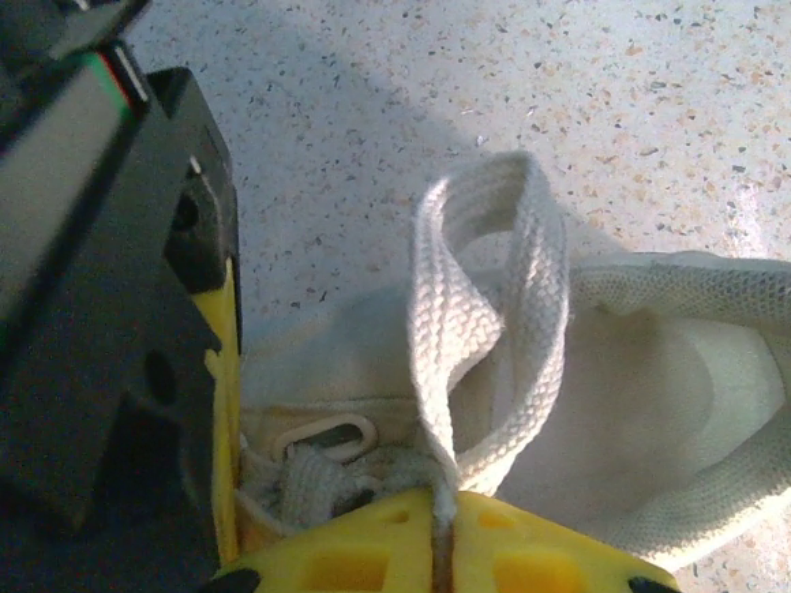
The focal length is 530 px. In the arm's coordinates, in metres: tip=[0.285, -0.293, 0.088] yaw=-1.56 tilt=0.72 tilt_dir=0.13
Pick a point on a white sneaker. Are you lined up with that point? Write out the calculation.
White sneaker: at (716, 396)
Where the gripper would land if it went straight down: (470, 493)
Gap right in the picture ≈ 0.075 m
Gap up in the picture ≈ 0.028 m
Picture right, in the arm's axes = (cos(yaw), sin(yaw)) = (cos(-1.56), sin(-1.56)) = (0.011, -1.000)
Picture up, in the arm's axes = (-sin(yaw), cos(yaw)) = (1.000, 0.011)
Move = gap right × picture right + gap up × picture up = 0.075 × (0.011, -1.000) + 0.028 × (1.000, 0.011) = (0.029, -0.075) m
Target = tip + move = (0.285, -0.293) + (0.029, -0.075) = (0.314, -0.368) m
Distance to move = √(0.029² + (-0.075)²) = 0.080 m
Lined up (within 0.02 m)? 0.080 ≥ 0.02, so no
